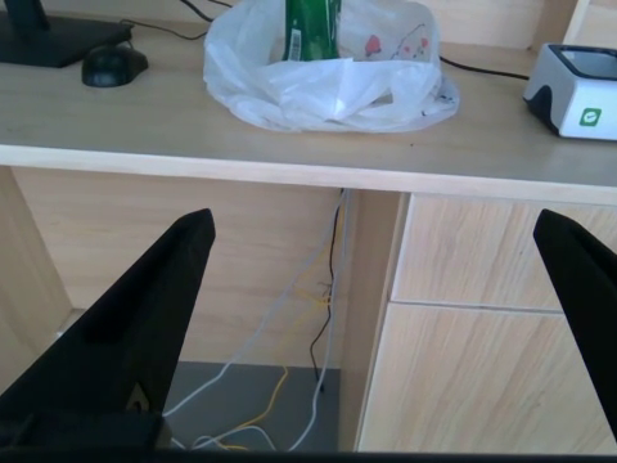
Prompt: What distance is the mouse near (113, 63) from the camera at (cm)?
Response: 42.9 centimeters

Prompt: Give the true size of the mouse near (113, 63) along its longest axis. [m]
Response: 0.068 meters

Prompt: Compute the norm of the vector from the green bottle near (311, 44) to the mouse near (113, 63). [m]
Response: 0.206 meters

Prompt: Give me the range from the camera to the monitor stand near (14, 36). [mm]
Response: 516 millimeters

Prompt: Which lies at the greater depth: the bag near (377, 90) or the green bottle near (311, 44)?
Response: the green bottle

